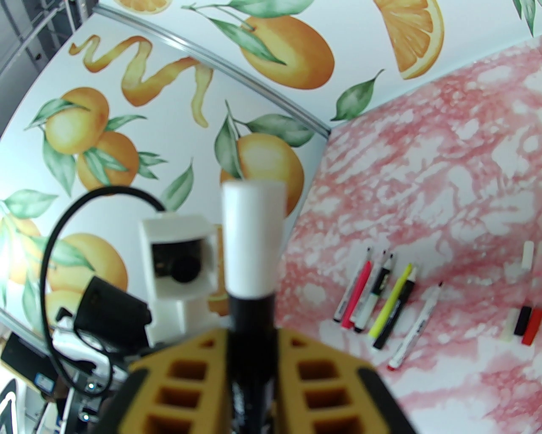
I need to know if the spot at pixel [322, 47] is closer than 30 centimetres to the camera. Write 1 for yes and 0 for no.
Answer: 0
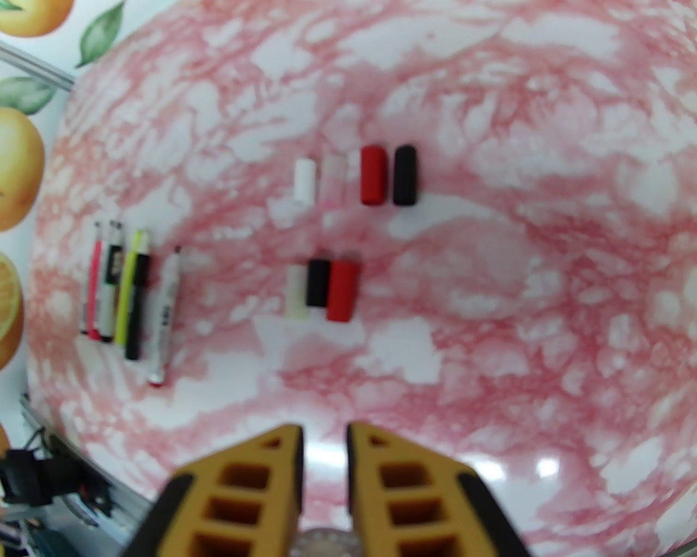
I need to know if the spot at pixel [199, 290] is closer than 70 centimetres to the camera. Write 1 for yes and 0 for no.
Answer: 1
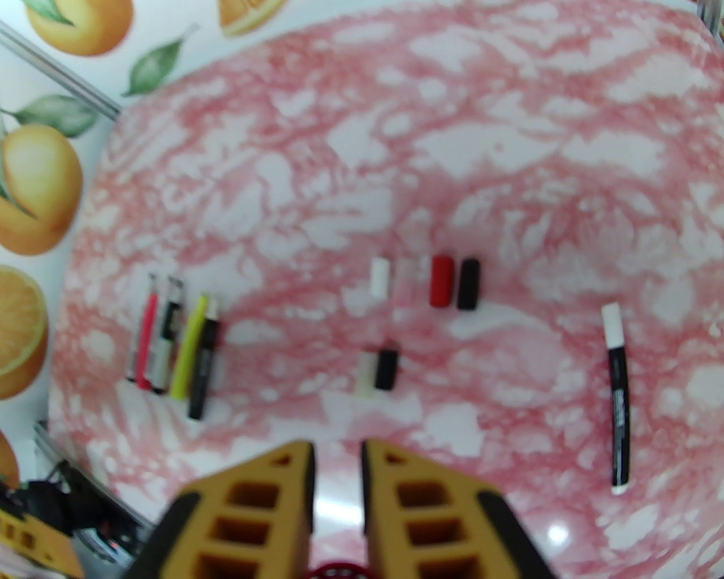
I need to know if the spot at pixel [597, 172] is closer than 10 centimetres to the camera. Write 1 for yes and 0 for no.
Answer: 0
